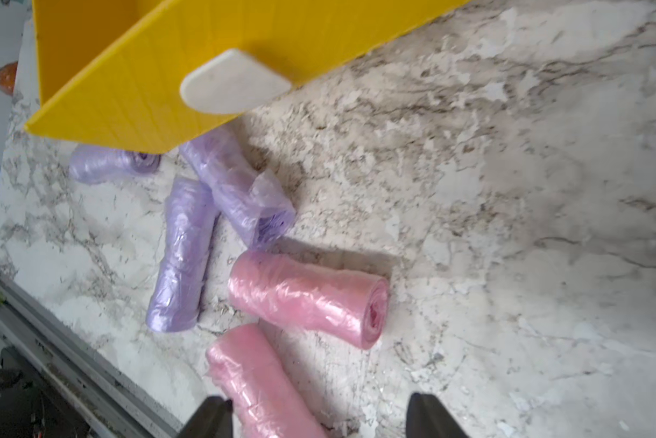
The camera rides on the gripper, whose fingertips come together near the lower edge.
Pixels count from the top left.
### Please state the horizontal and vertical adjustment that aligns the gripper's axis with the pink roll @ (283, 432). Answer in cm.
1.6 left; 10.5 down

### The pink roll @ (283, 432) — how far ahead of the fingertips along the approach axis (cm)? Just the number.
6.8

